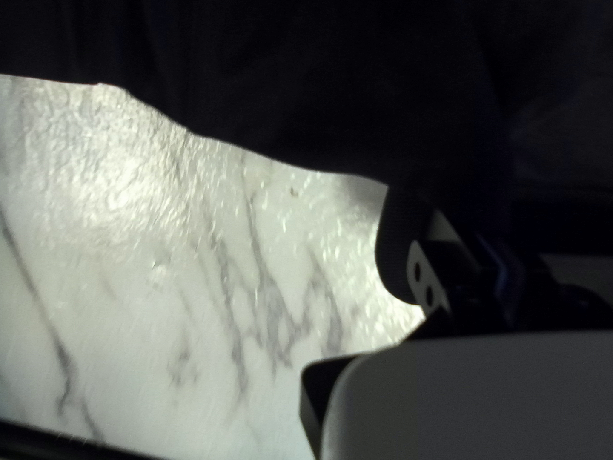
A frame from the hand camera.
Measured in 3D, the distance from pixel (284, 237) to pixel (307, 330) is 0.057 meters.
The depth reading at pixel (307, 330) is 0.242 meters.
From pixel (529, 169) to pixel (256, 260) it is 0.123 meters.
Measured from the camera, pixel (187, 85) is 0.175 meters away.
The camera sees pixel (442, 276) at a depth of 0.128 meters.
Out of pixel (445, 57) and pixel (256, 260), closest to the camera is pixel (445, 57).
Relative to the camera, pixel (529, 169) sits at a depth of 0.188 meters.
